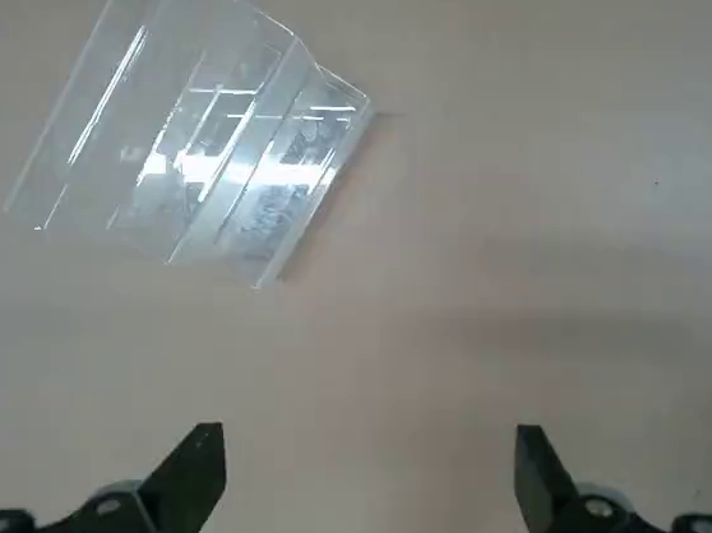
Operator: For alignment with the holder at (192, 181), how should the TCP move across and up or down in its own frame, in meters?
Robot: left by 0.191 meters, then up by 0.096 meters
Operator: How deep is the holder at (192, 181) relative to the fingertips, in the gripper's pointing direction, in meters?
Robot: 0.316 meters
